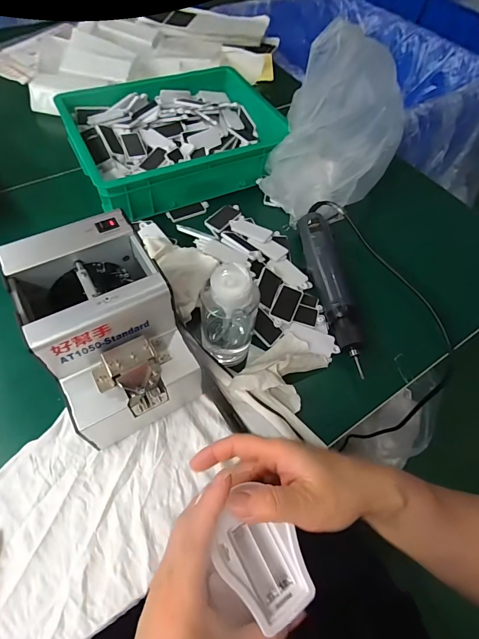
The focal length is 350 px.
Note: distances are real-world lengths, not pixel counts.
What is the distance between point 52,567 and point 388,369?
42.1 cm

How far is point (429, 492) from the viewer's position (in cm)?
28.4

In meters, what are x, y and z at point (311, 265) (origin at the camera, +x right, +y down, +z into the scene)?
(0.104, -0.077, 0.500)

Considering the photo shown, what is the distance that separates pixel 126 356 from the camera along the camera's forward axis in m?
0.321

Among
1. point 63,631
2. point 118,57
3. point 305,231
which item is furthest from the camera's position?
point 118,57

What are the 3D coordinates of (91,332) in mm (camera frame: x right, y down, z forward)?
(-128, 11, 303)

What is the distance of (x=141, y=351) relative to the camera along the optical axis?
0.327 m

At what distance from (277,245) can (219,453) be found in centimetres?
33.7

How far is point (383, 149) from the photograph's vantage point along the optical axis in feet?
1.664

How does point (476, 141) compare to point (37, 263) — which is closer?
point (37, 263)

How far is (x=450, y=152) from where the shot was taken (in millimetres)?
919

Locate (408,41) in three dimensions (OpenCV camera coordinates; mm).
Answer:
(498, -818, 1028)

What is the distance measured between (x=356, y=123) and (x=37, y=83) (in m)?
0.599

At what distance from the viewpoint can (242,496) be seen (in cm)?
24.2

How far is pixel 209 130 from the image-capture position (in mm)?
640

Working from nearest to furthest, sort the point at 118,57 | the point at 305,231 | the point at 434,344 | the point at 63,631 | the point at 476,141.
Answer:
1. the point at 63,631
2. the point at 434,344
3. the point at 305,231
4. the point at 118,57
5. the point at 476,141

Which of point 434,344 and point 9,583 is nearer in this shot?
point 9,583

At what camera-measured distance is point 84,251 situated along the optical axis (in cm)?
35.1

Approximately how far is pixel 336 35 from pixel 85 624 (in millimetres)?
676

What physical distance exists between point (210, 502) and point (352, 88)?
508 millimetres

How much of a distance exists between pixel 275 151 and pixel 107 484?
506 mm

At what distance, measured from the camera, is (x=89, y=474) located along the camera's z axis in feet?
1.185
